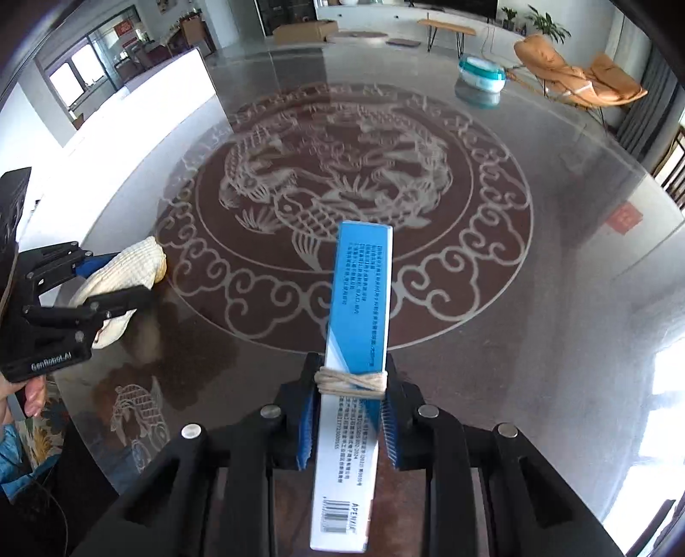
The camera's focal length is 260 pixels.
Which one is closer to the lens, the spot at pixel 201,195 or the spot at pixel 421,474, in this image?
The spot at pixel 421,474
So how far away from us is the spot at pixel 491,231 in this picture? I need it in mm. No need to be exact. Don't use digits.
One hundred eighty-four millimetres
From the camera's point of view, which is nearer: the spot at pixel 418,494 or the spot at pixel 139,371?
The spot at pixel 418,494
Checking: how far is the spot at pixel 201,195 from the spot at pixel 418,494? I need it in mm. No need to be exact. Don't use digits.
Three hundred seventeen millimetres
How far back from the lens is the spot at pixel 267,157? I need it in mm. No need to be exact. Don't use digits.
Two hundred thirty-nine millimetres
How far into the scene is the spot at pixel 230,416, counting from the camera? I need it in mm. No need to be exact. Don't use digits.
One hundred fifty-two millimetres
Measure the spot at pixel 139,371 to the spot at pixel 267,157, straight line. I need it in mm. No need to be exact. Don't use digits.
Two hundred forty millimetres
